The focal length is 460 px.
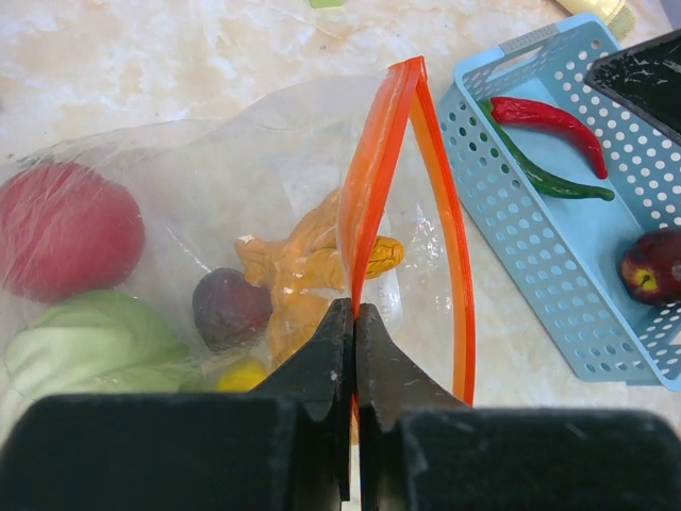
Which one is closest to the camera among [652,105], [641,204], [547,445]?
[547,445]

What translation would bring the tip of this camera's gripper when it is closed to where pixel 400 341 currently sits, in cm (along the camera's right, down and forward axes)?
(4.3, 4.7, 20.8)

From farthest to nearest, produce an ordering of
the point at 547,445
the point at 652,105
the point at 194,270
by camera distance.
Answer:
1. the point at 194,270
2. the point at 652,105
3. the point at 547,445

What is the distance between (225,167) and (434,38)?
271 millimetres

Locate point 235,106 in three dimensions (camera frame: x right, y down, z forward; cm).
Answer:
(-8.4, -12.0, 37.2)

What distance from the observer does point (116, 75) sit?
348 mm

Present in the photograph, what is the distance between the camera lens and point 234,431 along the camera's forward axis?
33 millimetres

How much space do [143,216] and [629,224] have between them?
1.552ft

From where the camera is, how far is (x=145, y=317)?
0.23 m

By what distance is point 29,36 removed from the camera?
1.097 ft

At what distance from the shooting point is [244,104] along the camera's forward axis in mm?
375

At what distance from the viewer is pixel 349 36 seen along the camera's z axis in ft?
1.42

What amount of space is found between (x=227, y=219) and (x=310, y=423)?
31.1cm

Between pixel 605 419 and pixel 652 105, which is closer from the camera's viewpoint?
pixel 605 419

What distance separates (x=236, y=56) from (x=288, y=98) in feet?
0.18

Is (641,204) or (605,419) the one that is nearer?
(605,419)

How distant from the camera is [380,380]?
0.275ft

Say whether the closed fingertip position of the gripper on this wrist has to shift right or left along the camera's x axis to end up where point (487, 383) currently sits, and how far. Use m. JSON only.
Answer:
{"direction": "right", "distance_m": 0.116}

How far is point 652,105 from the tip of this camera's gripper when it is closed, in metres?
0.17

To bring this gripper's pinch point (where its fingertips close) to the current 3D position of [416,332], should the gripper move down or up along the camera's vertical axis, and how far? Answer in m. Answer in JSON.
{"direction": "down", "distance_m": 0.042}

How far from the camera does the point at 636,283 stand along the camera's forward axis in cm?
42.4

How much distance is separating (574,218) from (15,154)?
476mm

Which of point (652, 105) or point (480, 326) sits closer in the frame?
point (652, 105)

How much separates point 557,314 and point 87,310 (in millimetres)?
342

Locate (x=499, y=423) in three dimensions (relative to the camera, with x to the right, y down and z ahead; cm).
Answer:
(1.1, 1.2, 3.3)

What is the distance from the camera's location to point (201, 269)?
32.0 centimetres

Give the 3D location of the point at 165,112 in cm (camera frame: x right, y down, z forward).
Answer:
(-13.3, -10.9, 35.1)
